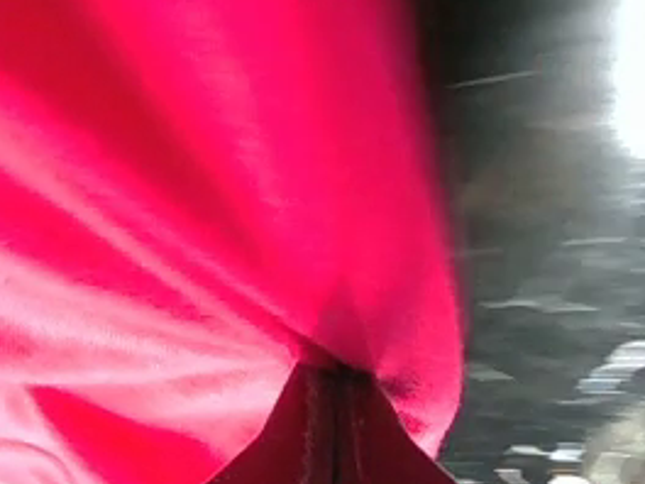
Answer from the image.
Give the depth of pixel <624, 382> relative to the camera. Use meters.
0.139

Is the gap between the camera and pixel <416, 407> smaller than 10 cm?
nope

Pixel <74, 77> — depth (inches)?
3.8

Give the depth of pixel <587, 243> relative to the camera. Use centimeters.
10.6

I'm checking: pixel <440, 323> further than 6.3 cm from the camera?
yep

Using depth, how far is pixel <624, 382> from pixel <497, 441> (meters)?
0.041

